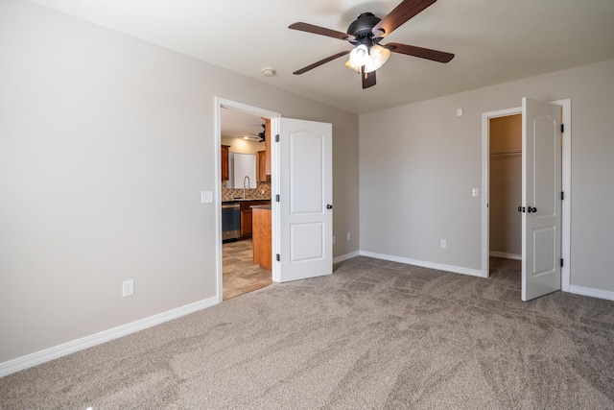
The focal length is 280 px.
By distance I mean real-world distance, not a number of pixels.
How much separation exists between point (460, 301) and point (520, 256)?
2563mm

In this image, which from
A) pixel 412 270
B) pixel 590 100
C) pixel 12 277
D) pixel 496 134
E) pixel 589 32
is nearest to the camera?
pixel 12 277

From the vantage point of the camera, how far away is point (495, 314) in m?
2.63

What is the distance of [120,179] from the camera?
233cm

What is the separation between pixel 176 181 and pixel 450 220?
11.9 feet

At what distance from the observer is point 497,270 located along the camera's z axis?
407 cm

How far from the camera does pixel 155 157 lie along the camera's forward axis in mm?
2543

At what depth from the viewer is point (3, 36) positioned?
1826 millimetres

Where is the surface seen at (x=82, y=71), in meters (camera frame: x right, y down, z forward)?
(-1.69, -1.00, 2.14)

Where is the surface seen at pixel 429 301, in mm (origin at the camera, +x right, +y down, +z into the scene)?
(1284, 1007, 2979)

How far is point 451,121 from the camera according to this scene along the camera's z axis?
13.2 ft

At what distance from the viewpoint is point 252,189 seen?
7.82 m

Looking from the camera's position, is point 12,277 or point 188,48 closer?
point 12,277

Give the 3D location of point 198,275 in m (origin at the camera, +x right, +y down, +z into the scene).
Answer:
(-1.10, 0.71, 2.87)

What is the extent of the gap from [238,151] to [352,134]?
3.67 meters

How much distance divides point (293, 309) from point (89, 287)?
170 cm

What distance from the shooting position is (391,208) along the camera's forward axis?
4.68 m

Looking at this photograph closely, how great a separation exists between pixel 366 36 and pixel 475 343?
2.44 m

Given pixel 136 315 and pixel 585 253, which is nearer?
pixel 136 315

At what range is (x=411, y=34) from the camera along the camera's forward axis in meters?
2.40

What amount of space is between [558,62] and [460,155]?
1.35m

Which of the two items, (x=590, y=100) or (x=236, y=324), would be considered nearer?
(x=236, y=324)

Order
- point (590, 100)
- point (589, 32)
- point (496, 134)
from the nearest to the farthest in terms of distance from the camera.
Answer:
point (589, 32), point (590, 100), point (496, 134)
